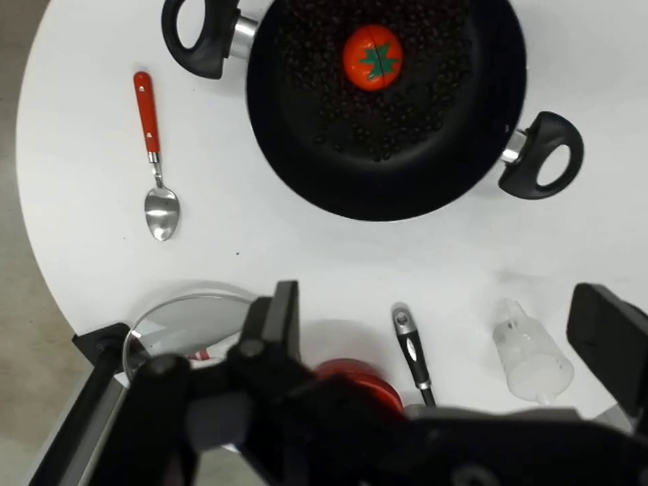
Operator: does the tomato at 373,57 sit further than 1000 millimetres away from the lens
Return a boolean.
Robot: false
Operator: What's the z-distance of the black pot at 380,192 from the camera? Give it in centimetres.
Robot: 51.5
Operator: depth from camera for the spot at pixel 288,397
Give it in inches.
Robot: 3.7
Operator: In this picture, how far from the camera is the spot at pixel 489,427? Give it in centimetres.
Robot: 9.4
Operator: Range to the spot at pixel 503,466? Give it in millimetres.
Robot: 82
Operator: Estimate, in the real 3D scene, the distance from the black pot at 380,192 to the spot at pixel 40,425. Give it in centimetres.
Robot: 186.8
